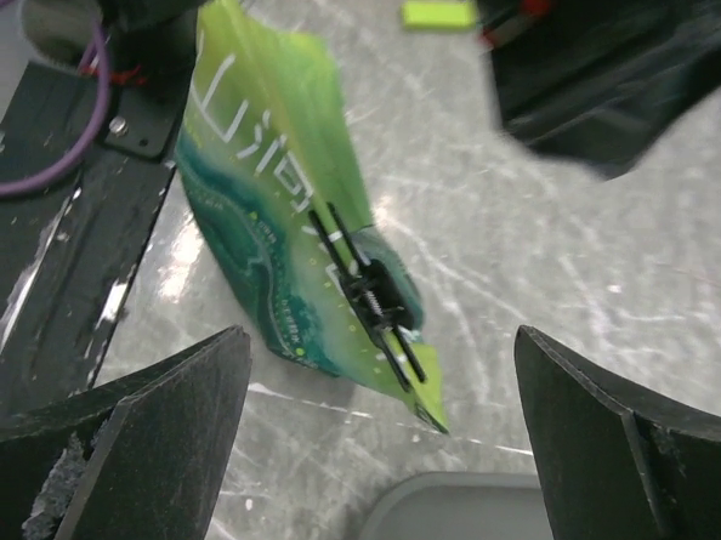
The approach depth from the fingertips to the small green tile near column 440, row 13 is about 17 in.
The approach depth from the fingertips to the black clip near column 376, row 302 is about 2 in.
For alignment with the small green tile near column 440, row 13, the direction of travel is right.
